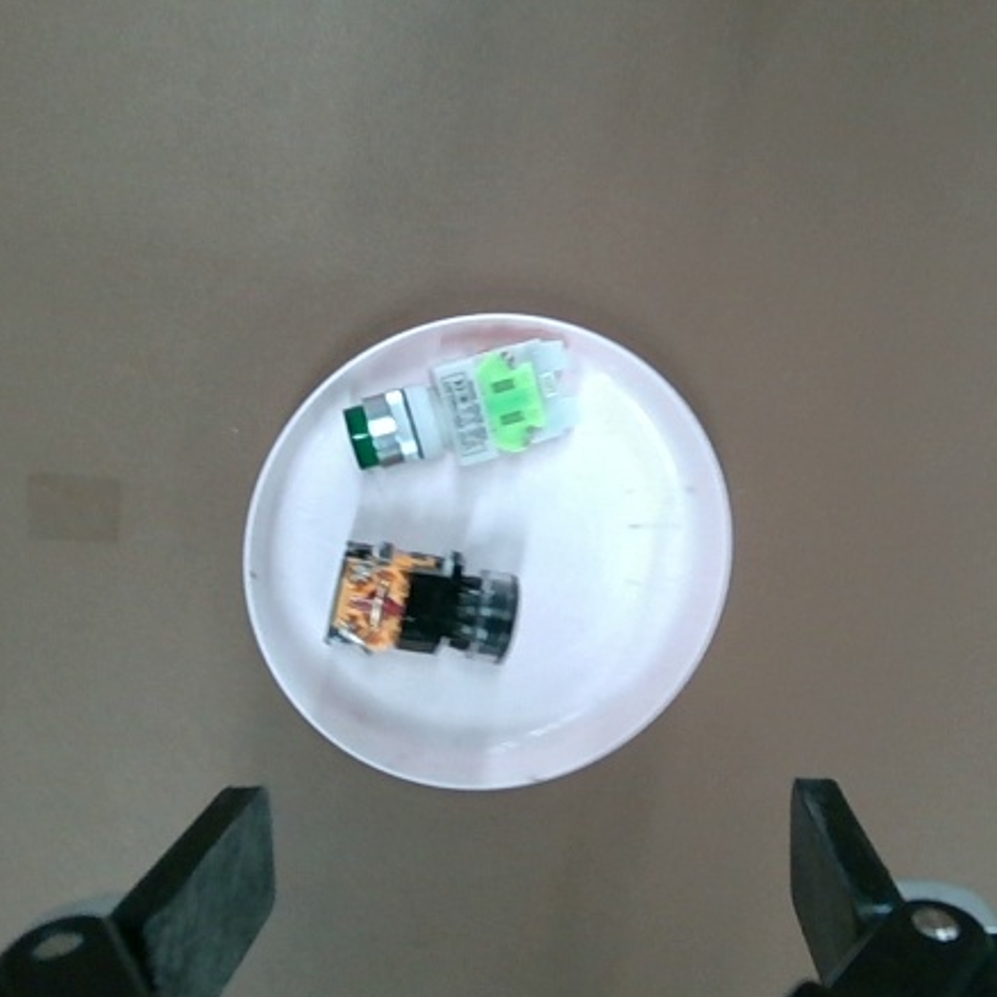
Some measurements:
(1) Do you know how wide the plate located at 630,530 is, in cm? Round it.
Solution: 19
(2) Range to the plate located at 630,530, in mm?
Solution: 360
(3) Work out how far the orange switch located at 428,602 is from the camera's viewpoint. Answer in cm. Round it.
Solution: 32
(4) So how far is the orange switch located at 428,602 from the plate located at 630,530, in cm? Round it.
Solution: 9
